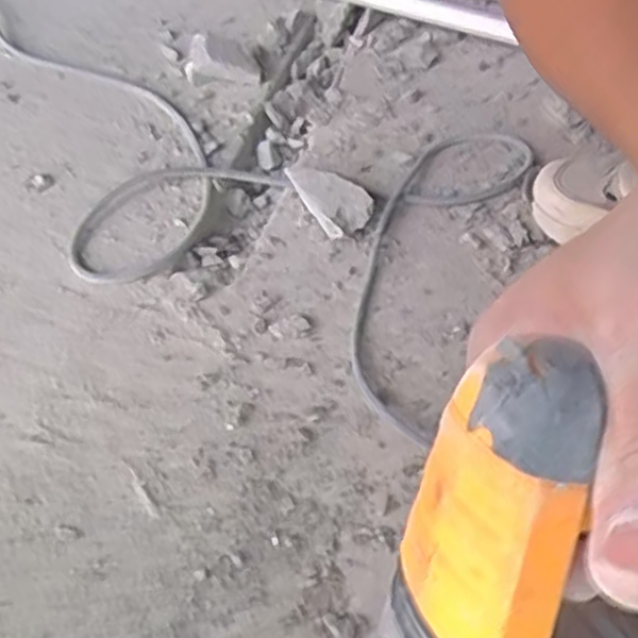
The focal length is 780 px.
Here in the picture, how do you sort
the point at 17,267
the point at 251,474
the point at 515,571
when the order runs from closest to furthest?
the point at 515,571
the point at 251,474
the point at 17,267

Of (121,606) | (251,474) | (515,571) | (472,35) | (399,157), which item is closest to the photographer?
(515,571)

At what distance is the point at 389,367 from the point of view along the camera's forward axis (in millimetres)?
580

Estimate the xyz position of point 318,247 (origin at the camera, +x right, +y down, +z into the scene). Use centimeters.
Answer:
(0.0, -6.0, 65.3)

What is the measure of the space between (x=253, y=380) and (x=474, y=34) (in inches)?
20.28

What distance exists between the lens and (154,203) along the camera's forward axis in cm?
68.7

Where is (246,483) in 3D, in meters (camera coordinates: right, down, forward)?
(-0.047, 0.108, 0.526)

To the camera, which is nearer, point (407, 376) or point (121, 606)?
point (121, 606)

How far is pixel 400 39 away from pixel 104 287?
434 millimetres

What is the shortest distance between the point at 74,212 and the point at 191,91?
18.7cm

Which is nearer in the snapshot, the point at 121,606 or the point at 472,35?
the point at 121,606

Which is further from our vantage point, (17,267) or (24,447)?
(17,267)

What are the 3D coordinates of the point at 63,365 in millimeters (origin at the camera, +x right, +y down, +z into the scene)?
(-184, 33, 581)

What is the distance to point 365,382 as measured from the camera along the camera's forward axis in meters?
0.57

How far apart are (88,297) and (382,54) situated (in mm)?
415

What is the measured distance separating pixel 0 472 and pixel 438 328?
32.2 cm

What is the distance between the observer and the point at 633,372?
169 millimetres

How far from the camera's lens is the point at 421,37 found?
0.84 meters

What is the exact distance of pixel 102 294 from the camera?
0.62 meters

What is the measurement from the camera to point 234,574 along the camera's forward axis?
1.611 ft

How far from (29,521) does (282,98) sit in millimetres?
468

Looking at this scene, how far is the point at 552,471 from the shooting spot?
17.2 cm

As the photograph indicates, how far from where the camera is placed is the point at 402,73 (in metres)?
0.81
